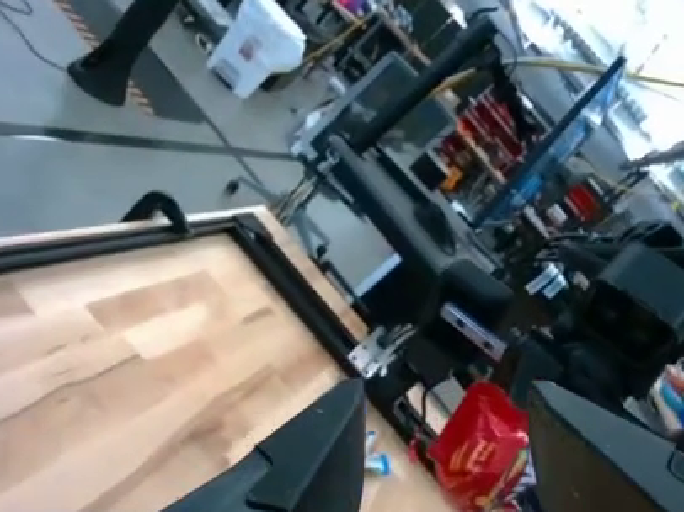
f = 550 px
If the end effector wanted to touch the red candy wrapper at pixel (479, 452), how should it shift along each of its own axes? 2.2 centimetres right, then 7.5 centimetres down, then 9.2 centimetres forward
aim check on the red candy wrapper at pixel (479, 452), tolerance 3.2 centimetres no
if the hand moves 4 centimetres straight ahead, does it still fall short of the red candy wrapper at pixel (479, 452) yes
